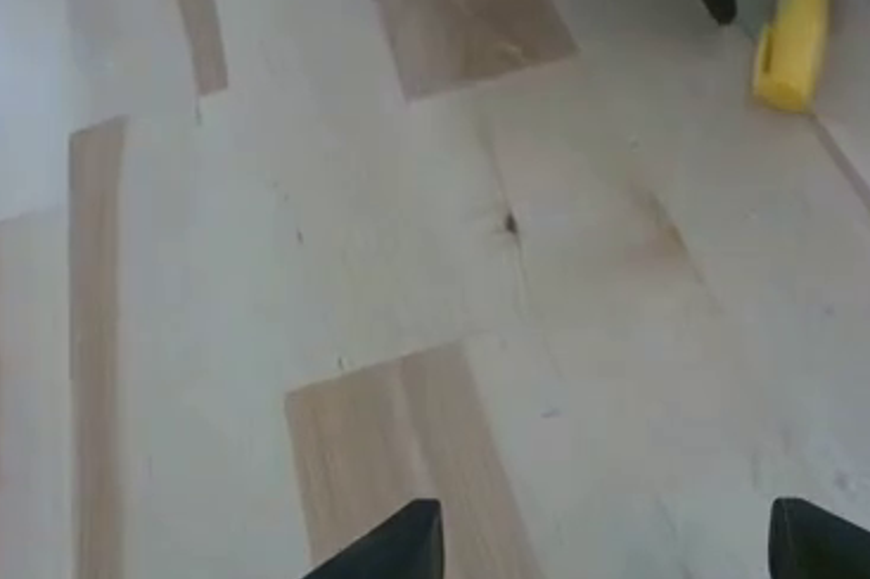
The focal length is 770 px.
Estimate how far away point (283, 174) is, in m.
0.188
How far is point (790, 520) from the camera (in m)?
0.098
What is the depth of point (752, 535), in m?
0.135
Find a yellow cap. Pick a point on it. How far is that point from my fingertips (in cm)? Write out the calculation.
Where the fingertips would meet: pixel (609, 524), depth ≈ 10.9 cm
Yellow cap: pixel (792, 43), depth ≈ 18.1 cm
Forward = object depth − fingertip depth = 18.1 − 10.9 = 7.2 cm
Right of the fingertips ≈ 5.0 cm
Down from the fingertips ≈ -10.1 cm
Straight-line distance = √(forward² + right² + down²) = √(7.2² + 5.0² + (-10.1)²) = 13.4 cm
